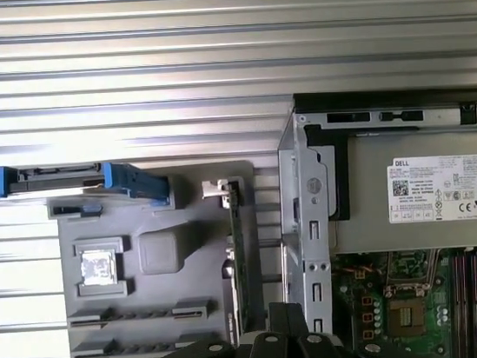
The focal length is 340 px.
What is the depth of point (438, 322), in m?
0.370
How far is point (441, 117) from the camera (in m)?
0.214
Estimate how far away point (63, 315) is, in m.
0.379
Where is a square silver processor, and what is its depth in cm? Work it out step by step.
Position in the image: (97, 262)
Edge pixels: (81, 268), (115, 266)
Span in the image = sqrt((115 - 81)**2 + (268 - 266)**2) = 34 px
True span ~ 3.7 cm
Distance from the camera = focal length * true span / span in the image = 340 * 3.7 / 34 = 37.0 cm
